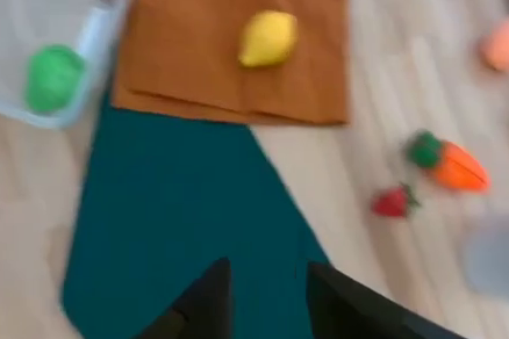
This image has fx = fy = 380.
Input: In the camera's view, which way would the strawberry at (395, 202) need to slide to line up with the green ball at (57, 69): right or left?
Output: left
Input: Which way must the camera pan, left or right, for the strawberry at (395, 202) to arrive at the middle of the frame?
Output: right
